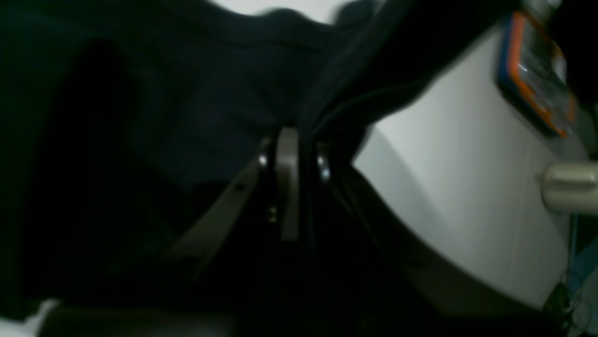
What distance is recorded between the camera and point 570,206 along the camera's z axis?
410 mm

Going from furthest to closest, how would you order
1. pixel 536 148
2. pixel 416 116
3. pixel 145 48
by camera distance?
pixel 536 148 > pixel 416 116 > pixel 145 48

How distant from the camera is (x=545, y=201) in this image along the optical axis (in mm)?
427

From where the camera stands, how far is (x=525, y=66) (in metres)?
0.335

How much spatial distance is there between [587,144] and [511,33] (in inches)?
13.63

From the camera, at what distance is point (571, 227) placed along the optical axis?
0.483 metres

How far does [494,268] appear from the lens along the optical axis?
1.225 ft

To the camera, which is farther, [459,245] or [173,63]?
[459,245]

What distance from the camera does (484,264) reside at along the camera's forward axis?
361 mm

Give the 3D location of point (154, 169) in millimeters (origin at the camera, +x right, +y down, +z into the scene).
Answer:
(-92, 0, 162)

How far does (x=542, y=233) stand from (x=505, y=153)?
19.0cm

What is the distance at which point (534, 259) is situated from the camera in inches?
16.72

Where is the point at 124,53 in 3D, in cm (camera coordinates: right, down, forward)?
(-10.8, -7.1, 15.7)

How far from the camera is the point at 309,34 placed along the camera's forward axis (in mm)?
200

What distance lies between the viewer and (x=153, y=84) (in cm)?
16.2

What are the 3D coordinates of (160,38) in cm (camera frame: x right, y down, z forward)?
(-8.9, -8.3, 16.3)

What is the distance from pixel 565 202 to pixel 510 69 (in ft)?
0.844

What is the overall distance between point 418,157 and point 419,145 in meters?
0.013

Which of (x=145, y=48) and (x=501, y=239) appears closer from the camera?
(x=145, y=48)

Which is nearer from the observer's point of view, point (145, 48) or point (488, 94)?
point (145, 48)

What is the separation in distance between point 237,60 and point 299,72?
47 millimetres

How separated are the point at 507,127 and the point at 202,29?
41.3 cm

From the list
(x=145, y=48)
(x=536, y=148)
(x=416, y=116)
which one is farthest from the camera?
(x=536, y=148)
